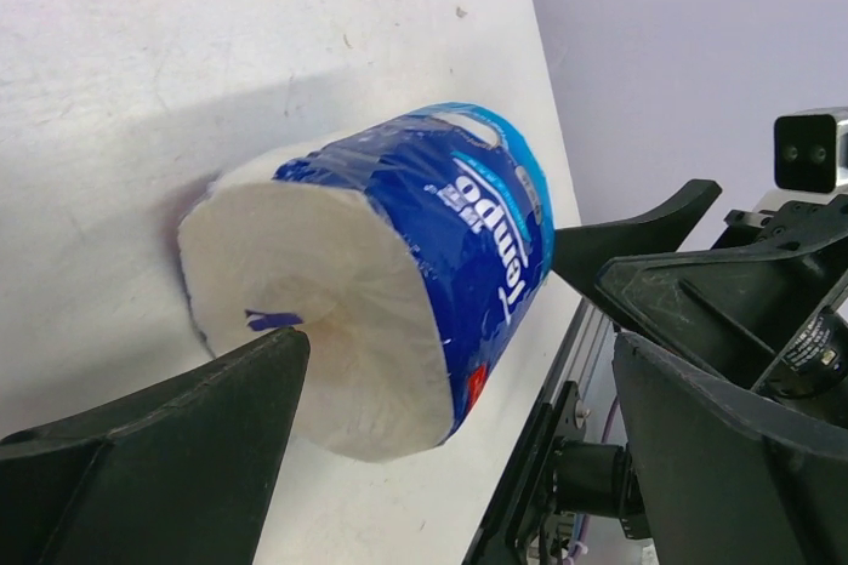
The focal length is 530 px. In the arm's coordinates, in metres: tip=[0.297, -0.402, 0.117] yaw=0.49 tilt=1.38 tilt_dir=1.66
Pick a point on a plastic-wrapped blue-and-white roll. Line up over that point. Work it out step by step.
Plastic-wrapped blue-and-white roll: pixel (369, 240)
Spot straight below the gripper: (457, 340)
Gap right in the picture: about -0.026 m
Gap up in the picture: about 0.024 m
Picture right, in the arm's axes = (cos(yaw), sin(yaw)) = (cos(0.49), sin(0.49)) = (0.882, 0.471)
Picture up, in the arm's axes = (-sin(yaw), cos(yaw)) = (-0.471, 0.882)
Move = gap right * picture right + gap up * picture up = -0.026 * (0.882, 0.471) + 0.024 * (-0.471, 0.882) = (-0.034, 0.009) m
Goal = tip + move = (0.297, -0.402) + (-0.034, 0.009) = (0.263, -0.393) m
Distance to move = sqrt((-0.034)^2 + 0.009^2) = 0.035 m
Lined up before the move (within 0.02 m)? 0.035 >= 0.02, so no
